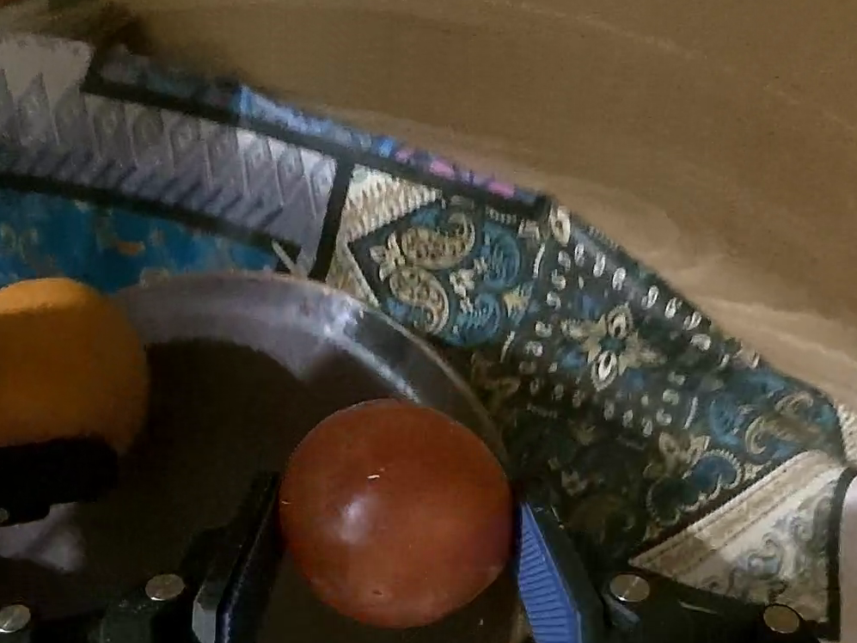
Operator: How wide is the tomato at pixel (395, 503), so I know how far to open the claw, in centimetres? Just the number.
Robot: 4.4
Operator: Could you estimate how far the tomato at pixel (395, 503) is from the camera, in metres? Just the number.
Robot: 0.090
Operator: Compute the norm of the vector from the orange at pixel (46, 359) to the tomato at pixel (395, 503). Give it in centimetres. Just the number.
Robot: 9.8
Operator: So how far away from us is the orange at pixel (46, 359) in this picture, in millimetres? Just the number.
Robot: 117
